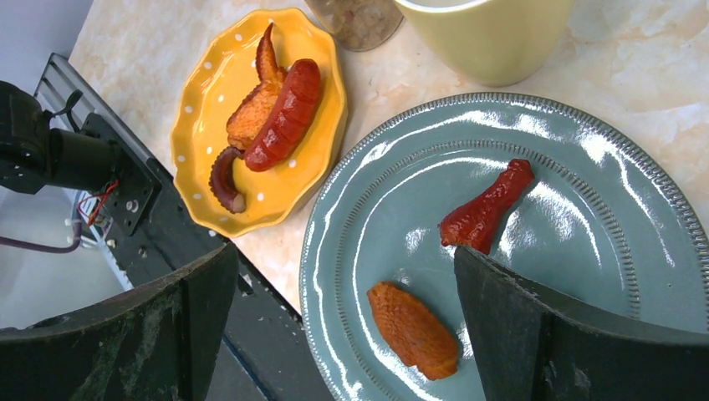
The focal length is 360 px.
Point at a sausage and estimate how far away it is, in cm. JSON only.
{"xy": [284, 129], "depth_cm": 26.8}
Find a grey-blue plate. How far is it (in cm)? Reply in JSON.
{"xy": [601, 237], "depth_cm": 18.1}
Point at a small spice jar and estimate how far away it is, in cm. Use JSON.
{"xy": [360, 21], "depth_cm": 25.7}
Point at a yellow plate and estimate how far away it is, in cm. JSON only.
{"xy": [279, 188], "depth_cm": 29.2}
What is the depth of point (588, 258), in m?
0.184
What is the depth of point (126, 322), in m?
0.075
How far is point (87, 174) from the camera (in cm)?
38.9
